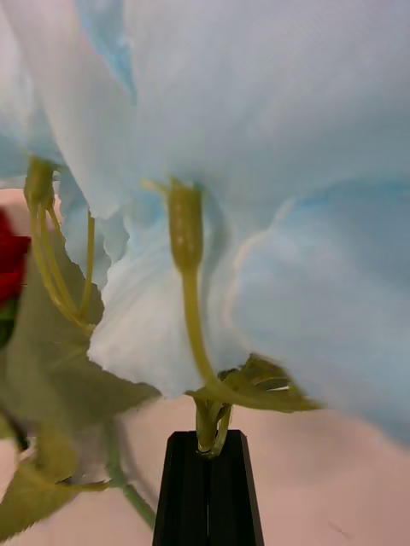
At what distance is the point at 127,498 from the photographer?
0.170 m

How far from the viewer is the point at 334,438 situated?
150 millimetres

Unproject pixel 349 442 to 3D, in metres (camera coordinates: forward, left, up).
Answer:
(0.148, -0.067, -0.075)

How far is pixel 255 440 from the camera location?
6.16 inches

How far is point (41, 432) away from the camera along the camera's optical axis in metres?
0.170

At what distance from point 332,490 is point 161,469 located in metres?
0.081

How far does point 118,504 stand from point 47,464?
4.3 cm

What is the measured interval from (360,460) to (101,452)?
12.3 cm

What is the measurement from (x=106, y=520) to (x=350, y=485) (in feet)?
0.416

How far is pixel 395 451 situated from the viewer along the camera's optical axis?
145 millimetres

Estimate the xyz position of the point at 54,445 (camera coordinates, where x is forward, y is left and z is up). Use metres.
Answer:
(0.169, 0.074, -0.087)

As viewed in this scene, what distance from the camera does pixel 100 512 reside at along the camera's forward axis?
0.178m

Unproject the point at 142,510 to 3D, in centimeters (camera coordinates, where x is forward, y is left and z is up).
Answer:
(16.6, 2.9, -11.8)

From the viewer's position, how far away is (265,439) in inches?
6.13

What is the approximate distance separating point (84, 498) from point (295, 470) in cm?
11.3

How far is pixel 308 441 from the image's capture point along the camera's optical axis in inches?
5.98

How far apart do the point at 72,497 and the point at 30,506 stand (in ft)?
0.068

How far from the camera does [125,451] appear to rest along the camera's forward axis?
0.170 m
